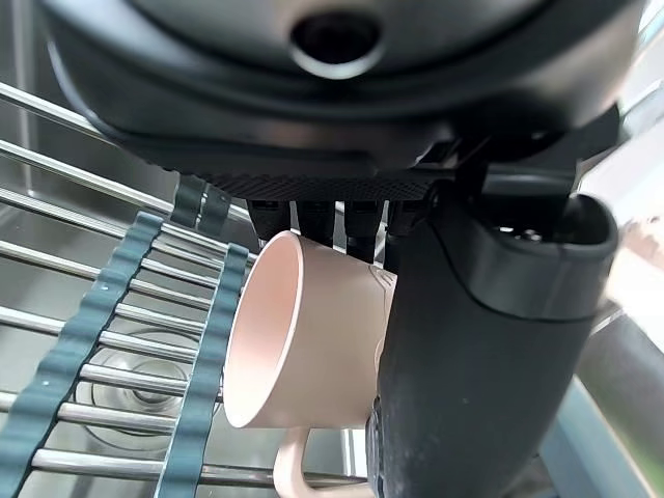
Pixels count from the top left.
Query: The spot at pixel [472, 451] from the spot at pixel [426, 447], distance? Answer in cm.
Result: Straight line: 1 cm.
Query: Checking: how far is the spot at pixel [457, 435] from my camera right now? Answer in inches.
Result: The spot at pixel [457, 435] sits about 3 in away.
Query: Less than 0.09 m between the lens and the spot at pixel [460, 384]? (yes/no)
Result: yes
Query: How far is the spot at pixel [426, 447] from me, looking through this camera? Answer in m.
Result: It's 0.07 m away.
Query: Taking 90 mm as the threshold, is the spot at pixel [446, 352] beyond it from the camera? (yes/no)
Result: no
